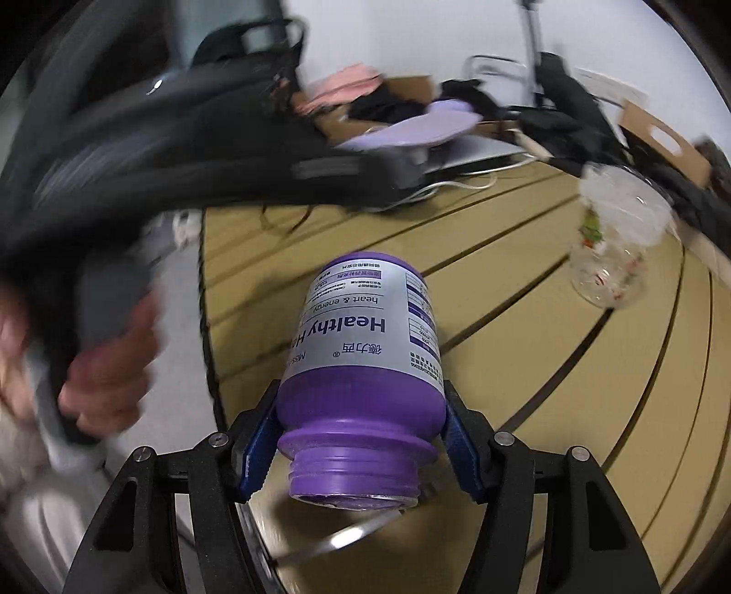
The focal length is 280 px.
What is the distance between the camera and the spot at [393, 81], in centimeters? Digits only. 109.5
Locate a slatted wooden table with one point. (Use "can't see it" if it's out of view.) [571, 366]
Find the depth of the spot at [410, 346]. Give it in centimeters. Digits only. 9.2
